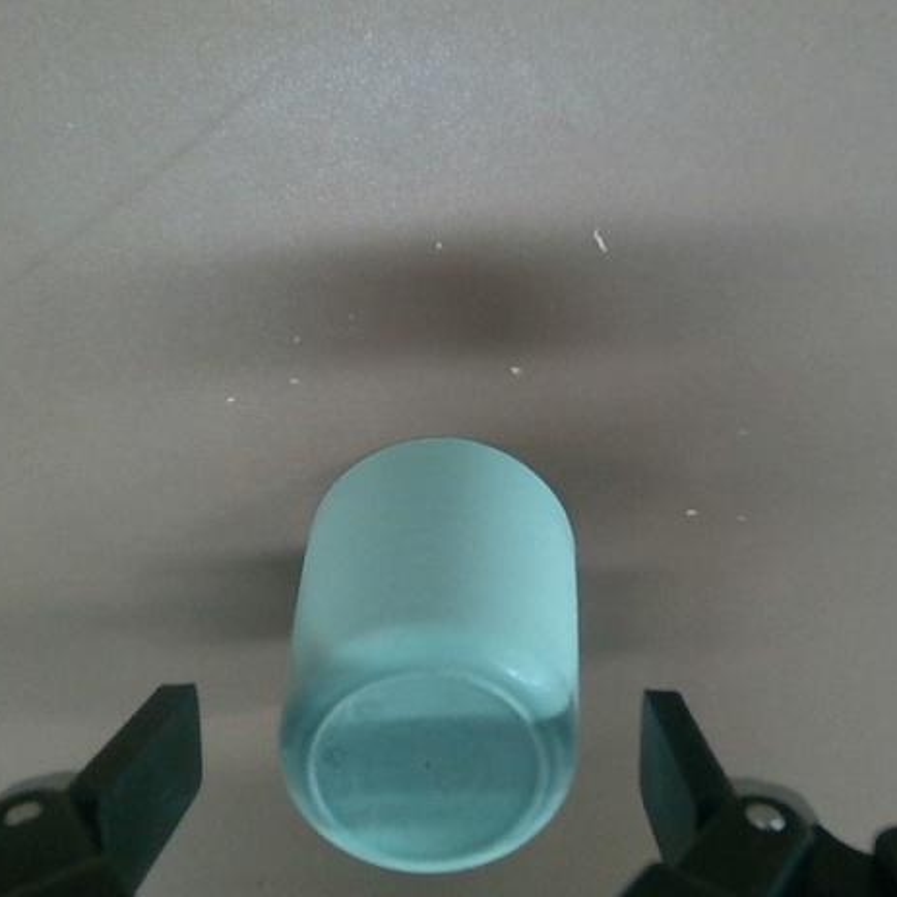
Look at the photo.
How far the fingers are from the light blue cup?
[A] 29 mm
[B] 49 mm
A

